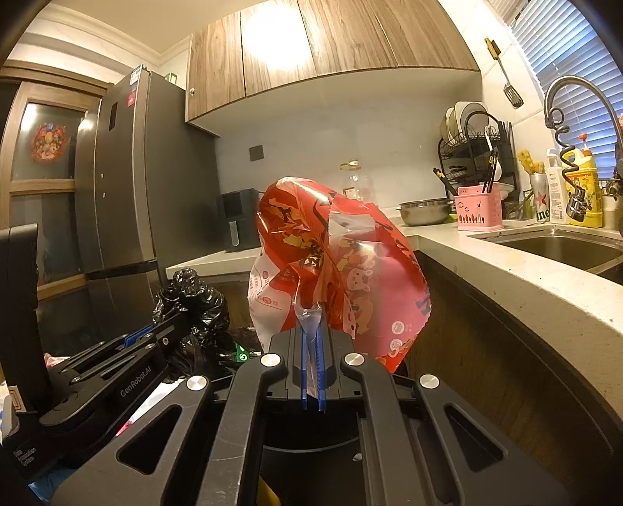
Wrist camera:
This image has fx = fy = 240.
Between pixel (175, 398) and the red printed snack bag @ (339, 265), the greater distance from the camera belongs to the red printed snack bag @ (339, 265).
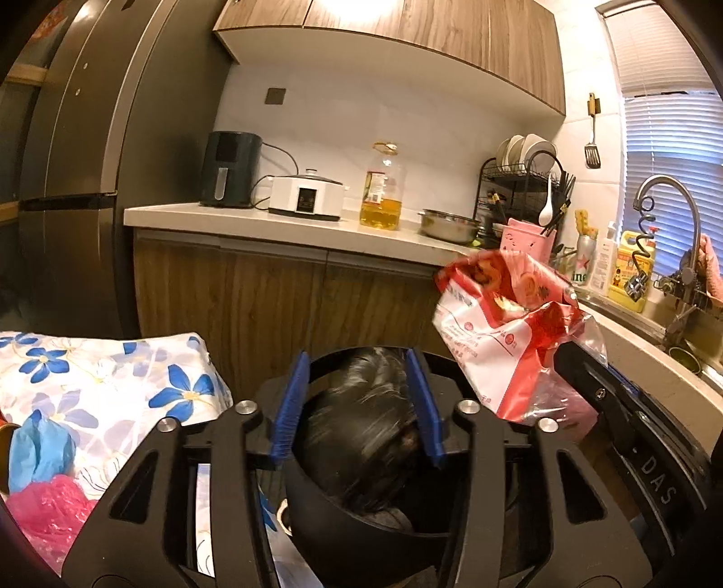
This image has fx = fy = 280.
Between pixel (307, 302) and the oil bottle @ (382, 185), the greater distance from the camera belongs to the oil bottle @ (382, 185).
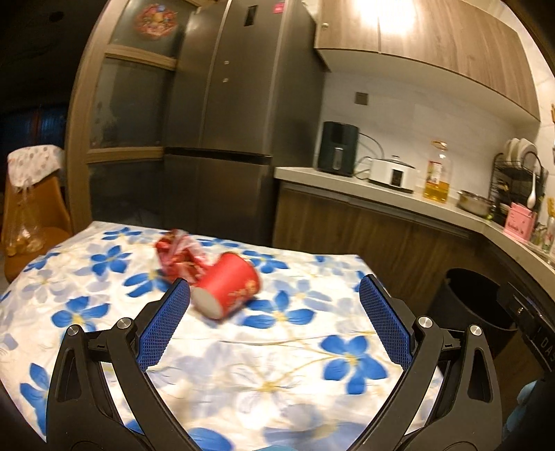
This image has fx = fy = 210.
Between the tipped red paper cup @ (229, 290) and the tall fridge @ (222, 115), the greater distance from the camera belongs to the tall fridge.
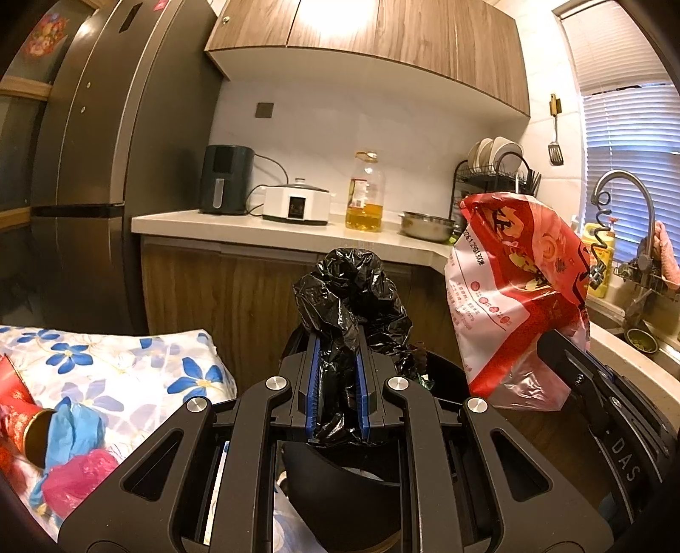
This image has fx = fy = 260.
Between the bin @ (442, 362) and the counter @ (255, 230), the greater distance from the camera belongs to the counter.
